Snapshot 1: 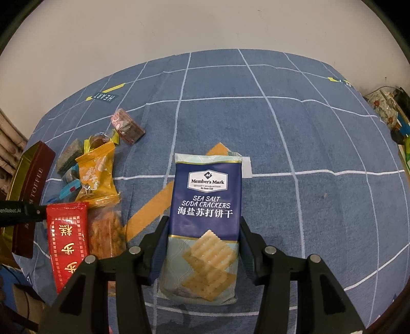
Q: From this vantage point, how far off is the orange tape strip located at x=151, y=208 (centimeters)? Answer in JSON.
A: {"result_cm": 14.2}
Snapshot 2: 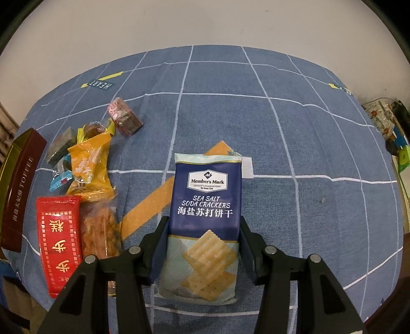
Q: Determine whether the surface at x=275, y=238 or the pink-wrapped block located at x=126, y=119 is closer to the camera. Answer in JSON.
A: {"result": "surface at x=275, y=238"}
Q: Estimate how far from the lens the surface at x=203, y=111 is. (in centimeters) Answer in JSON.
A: {"result_cm": 18.2}
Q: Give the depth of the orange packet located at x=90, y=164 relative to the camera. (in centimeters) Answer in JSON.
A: {"result_cm": 13.1}
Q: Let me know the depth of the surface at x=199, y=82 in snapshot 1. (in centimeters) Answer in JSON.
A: {"result_cm": 23.4}
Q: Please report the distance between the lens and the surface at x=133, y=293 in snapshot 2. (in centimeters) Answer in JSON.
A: {"result_cm": 4.7}
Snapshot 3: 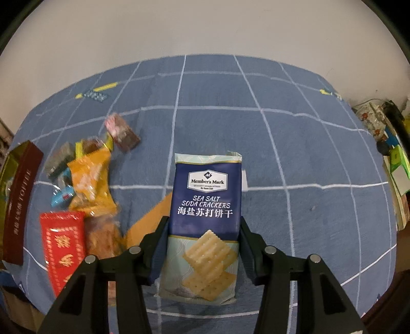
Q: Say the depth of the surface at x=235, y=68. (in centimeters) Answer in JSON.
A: {"result_cm": 27.8}
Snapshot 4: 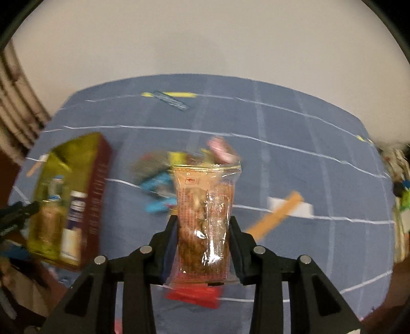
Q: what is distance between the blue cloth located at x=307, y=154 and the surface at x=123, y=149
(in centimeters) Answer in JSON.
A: {"result_cm": 34.6}
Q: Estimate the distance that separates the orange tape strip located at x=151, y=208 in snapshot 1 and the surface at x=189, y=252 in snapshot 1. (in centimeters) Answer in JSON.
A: {"result_cm": 6.4}
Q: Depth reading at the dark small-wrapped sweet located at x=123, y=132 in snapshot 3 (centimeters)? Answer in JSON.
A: {"result_cm": 15.6}
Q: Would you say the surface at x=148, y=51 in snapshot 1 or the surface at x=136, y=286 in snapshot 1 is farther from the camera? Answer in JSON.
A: {"result": "surface at x=148, y=51 in snapshot 1"}
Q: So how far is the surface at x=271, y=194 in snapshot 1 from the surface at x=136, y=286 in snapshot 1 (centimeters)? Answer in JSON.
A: {"result_cm": 12.4}
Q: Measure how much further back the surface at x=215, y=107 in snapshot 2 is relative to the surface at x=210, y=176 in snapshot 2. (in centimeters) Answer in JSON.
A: {"result_cm": 6.8}
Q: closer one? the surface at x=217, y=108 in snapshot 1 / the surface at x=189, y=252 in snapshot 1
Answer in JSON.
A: {"result": "surface at x=189, y=252 in snapshot 1"}
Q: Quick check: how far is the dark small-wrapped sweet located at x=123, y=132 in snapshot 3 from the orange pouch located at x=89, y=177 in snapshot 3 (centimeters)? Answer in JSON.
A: {"result_cm": 6.2}
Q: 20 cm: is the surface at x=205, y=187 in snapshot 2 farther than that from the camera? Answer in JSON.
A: {"result": false}
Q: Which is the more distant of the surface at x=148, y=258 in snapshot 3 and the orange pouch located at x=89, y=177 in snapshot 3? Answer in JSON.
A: {"result": "orange pouch located at x=89, y=177 in snapshot 3"}
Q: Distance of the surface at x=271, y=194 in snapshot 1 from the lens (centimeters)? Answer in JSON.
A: {"result_cm": 13.1}
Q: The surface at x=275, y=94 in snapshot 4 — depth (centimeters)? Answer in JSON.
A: {"result_cm": 34.0}
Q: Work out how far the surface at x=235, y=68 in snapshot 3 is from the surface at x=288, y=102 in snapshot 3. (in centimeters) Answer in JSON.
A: {"result_cm": 14.4}
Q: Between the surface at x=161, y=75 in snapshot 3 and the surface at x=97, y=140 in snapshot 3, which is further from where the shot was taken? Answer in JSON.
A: {"result": "surface at x=161, y=75 in snapshot 3"}
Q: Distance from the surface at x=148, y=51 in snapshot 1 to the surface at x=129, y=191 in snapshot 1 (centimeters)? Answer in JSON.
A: {"result_cm": 40.3}
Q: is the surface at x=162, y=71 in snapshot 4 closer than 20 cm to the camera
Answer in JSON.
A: {"result": false}
